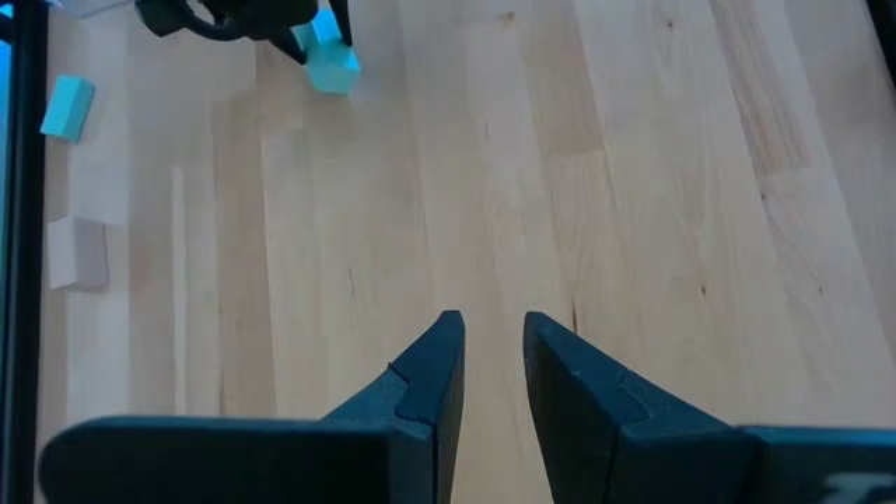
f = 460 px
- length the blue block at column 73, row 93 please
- 6.0 centimetres
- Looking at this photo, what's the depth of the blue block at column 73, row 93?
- 43.2 centimetres
